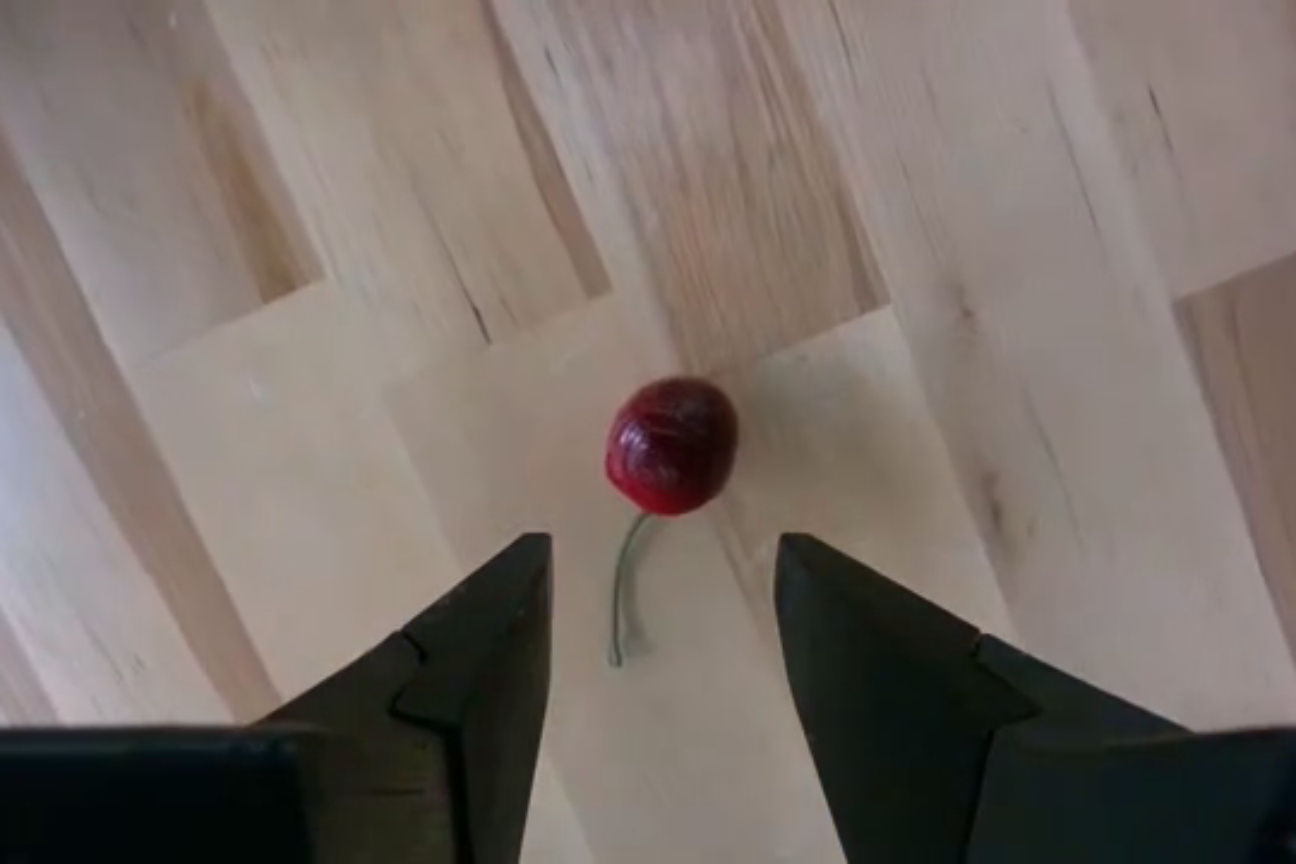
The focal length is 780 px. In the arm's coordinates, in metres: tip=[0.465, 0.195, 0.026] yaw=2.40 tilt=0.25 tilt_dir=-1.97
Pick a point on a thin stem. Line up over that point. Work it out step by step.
Thin stem: at (620, 565)
Spot straight below the gripper: (679, 521)
Offset right in the picture ≈ -0.011 m
Offset up in the picture ≈ -0.009 m
Picture right, in the arm's axes = (cos(yaw), sin(yaw)) = (cos(2.40), sin(2.40)) = (-0.737, 0.675)
Picture up, in the arm's axes = (-sin(yaw), cos(yaw)) = (-0.675, -0.737)
Move = offset right * picture right + offset up * picture up = -0.011 * (-0.737, 0.675) + (-0.009) * (-0.675, -0.737) = (0.014, -0.001) m
Target = tip + move = (0.465, 0.195) + (0.014, -0.001) = (0.479, 0.194) m
Length of the move = sqrt(0.014^2 + (-0.001)^2) = 0.014 m
Lined up already (within 0.02 m)? 0.014 < 0.02, so yes
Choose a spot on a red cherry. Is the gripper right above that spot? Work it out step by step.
Red cherry: at (675, 428)
Spot straight below the gripper: (679, 521)
Offset right in the picture ≈ -0.001 m
Offset up in the picture ≈ 0.018 m
Picture right, in the arm's axes = (cos(yaw), sin(yaw)) = (cos(2.40), sin(2.40)) = (-0.737, 0.675)
Picture up, in the arm's axes = (-sin(yaw), cos(yaw)) = (-0.675, -0.737)
Move = offset right * picture right + offset up * picture up = -0.001 * (-0.737, 0.675) + 0.018 * (-0.675, -0.737) = (-0.011, -0.014) m
Target = tip + move = (0.465, 0.195) + (-0.011, -0.014) = (0.454, 0.181) m
Length of the move = sqrt((-0.011)^2 + (-0.014)^2) = 0.018 m
Lined up (within 0.02 m)? 0.018 < 0.02, so yes
